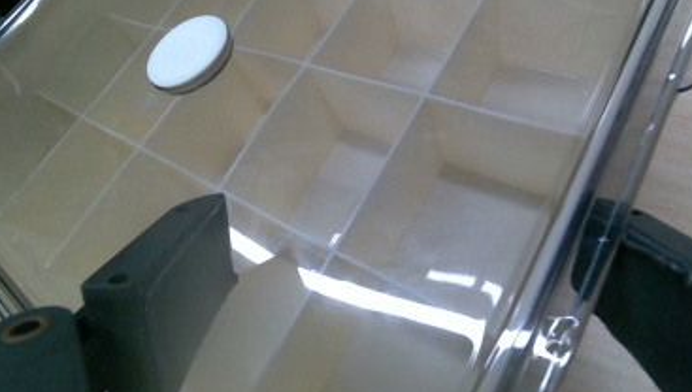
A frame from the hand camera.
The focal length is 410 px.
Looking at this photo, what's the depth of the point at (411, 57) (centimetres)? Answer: Close to 20.9 cm.
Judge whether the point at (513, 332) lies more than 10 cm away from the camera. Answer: no
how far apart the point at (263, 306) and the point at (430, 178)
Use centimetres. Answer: The distance is about 9.0 cm.
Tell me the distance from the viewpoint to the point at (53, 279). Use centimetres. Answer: It's about 17.8 cm away.
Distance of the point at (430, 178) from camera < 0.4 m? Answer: yes
